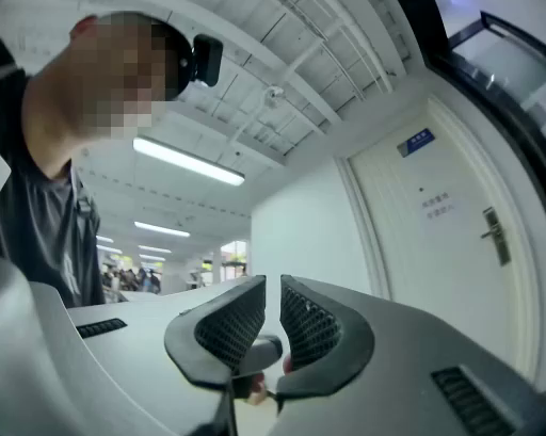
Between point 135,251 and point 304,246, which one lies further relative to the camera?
point 135,251

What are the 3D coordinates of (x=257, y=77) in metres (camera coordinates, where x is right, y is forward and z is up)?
(-0.124, 1.058, 1.185)

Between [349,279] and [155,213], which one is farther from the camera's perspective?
[155,213]

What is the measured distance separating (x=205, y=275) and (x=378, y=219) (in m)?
3.684

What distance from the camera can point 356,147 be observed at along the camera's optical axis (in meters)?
1.236

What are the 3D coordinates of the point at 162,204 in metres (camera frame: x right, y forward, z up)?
(-2.169, 2.780, 0.227)

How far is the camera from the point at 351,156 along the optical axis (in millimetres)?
1286

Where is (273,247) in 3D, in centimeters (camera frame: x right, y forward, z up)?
(0.7, 176.8, -32.8)

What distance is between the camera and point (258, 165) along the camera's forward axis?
215.0 centimetres

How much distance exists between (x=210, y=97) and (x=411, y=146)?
1794mm

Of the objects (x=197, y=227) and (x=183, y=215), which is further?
(x=197, y=227)

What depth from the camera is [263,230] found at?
1.972 m

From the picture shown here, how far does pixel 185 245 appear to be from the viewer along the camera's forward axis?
11.771ft

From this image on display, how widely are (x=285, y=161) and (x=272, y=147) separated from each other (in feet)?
0.797

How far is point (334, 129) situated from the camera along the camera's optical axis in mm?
1464

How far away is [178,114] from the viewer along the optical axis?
1218 millimetres

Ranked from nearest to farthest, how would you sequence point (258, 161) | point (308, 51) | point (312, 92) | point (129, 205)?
1. point (308, 51)
2. point (312, 92)
3. point (258, 161)
4. point (129, 205)

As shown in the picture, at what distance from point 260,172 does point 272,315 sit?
71.30 inches

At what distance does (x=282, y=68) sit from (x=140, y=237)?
432.3 cm

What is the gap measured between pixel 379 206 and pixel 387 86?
3.585 feet

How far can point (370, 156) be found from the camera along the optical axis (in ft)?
3.799

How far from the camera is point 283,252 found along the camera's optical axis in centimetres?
163.8

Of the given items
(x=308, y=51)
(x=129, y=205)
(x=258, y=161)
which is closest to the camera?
(x=308, y=51)
